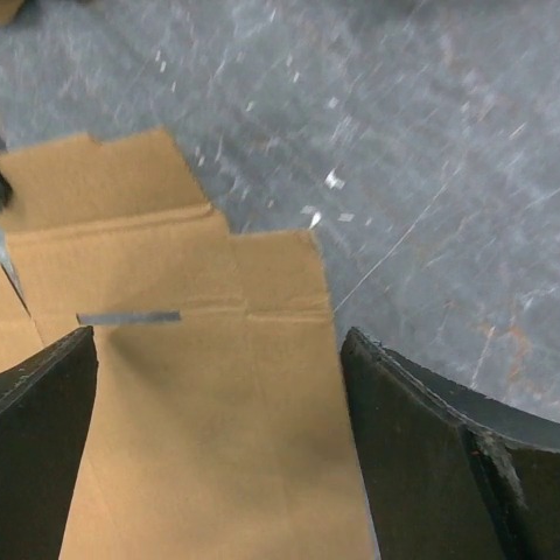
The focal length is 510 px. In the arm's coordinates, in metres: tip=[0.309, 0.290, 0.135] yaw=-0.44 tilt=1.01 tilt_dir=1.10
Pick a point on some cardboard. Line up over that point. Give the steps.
Cardboard: at (219, 473)
Going straight down, the gripper lands at: (217, 338)
Gap right in the image ≈ 0.001 m
Gap up in the image ≈ -0.040 m
Image right, in the arm's axes = (cos(yaw), sin(yaw)) = (cos(-0.44), sin(-0.44)) = (0.905, -0.426)
Image up, in the arm's axes = (-sin(yaw), cos(yaw)) = (0.426, 0.905)
Move = gap right × image right + gap up × image up = 0.001 × (0.905, -0.426) + (-0.040) × (0.426, 0.905) = (-0.016, -0.037) m
New position = tip + move = (0.309, 0.290) + (-0.016, -0.037) = (0.293, 0.253) m
Distance to move = √((-0.016)² + (-0.037)²) = 0.040 m
Lined up before the move (within 0.02 m)? 0.040 ≥ 0.02, so no
